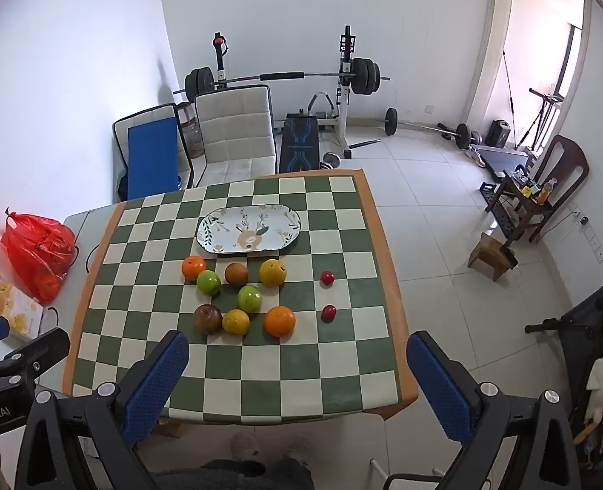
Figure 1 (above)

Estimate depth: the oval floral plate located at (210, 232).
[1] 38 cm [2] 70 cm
2
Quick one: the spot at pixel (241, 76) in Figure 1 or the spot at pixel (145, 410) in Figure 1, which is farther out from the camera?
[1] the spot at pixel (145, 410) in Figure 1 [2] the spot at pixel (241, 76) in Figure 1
2
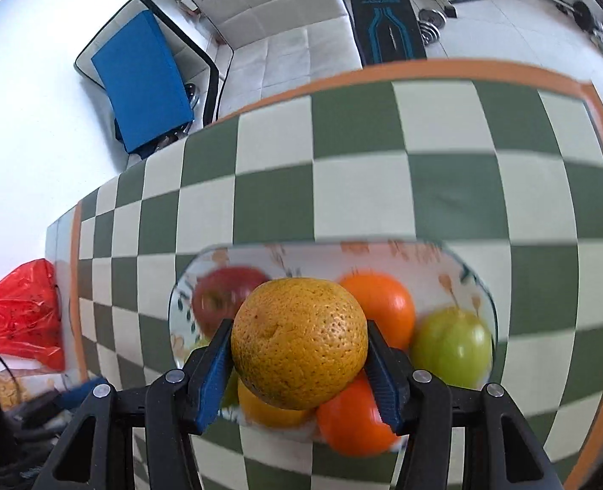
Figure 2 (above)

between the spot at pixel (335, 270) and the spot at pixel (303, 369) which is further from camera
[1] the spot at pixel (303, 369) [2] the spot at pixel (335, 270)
2
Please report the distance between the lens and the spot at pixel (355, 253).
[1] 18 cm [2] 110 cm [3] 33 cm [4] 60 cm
1
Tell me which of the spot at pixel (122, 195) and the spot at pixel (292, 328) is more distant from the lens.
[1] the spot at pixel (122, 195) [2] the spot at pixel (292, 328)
1
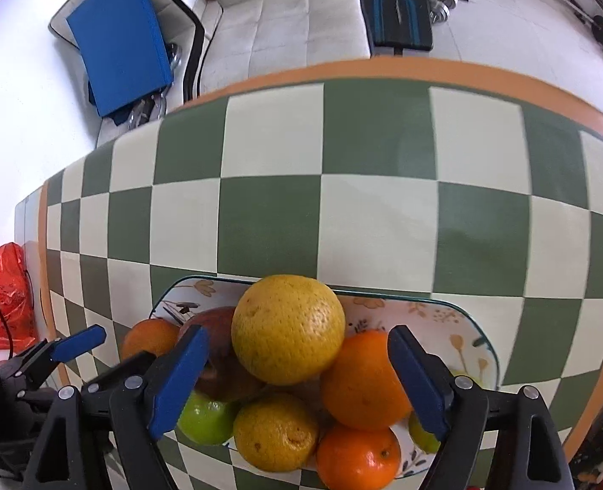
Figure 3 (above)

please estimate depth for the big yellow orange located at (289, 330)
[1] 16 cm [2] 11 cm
2
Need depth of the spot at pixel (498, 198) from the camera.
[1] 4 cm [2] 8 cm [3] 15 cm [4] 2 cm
3
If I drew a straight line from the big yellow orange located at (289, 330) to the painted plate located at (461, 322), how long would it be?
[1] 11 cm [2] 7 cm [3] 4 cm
1
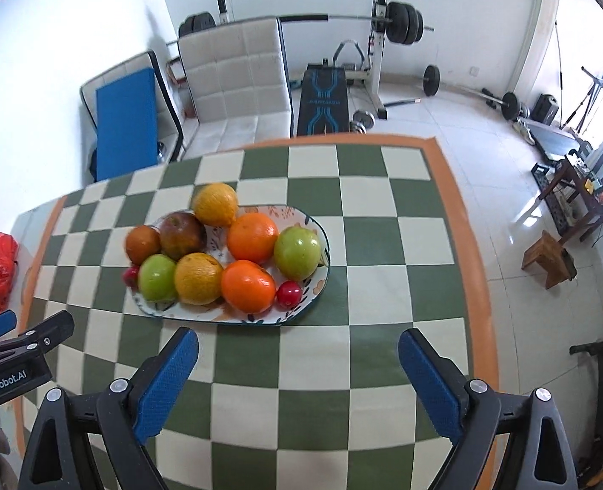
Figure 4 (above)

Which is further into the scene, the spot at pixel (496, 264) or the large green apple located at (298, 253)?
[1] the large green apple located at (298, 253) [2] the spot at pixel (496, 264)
2
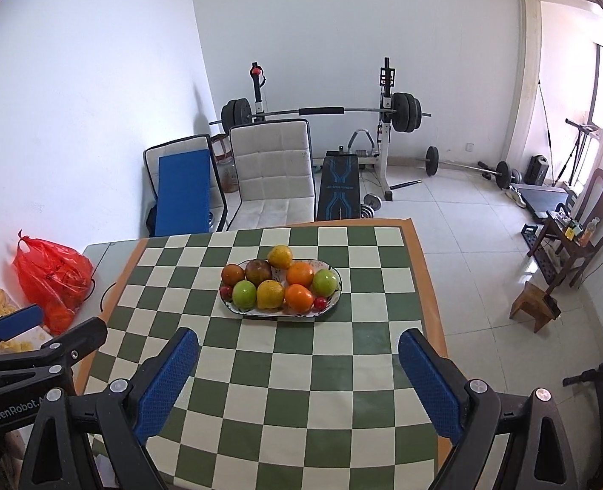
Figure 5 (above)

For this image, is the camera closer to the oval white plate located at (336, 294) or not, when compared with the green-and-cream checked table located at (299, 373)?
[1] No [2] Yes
1
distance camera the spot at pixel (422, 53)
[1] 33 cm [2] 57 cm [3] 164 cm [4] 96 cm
3
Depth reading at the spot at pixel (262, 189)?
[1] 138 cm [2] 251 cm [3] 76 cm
1
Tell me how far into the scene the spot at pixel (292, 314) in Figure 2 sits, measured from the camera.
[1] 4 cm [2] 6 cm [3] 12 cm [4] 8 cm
4
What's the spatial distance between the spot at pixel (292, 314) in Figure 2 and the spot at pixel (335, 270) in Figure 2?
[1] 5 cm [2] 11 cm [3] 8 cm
2
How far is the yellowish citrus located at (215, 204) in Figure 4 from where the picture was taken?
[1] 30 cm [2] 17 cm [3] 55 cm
1
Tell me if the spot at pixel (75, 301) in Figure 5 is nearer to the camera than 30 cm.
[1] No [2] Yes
1
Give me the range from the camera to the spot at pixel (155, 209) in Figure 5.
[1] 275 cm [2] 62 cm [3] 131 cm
3
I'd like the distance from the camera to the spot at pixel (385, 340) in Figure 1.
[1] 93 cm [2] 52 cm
2
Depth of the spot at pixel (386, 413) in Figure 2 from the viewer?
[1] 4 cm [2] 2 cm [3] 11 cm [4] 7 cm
4
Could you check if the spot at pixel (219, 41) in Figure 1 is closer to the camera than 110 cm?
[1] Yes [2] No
2
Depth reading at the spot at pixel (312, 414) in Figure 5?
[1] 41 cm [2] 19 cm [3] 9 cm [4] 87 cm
1
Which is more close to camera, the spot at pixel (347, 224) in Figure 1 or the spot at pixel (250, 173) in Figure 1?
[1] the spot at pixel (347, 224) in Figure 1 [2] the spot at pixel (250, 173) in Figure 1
1
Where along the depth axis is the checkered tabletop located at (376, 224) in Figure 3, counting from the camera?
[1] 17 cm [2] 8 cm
1
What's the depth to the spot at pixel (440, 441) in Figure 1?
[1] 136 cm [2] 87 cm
2
